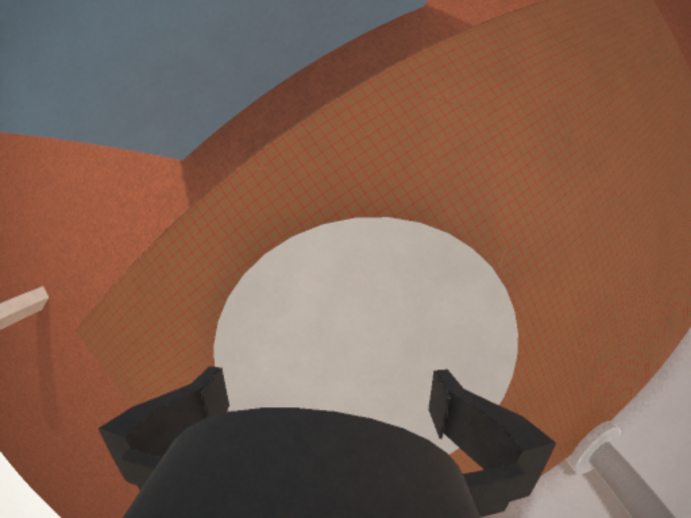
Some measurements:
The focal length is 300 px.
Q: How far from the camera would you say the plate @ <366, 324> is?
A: The depth is 22.9 cm.
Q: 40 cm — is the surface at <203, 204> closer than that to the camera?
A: yes
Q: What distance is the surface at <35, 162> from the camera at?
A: The camera is 76.9 cm from the surface at <35, 162>.
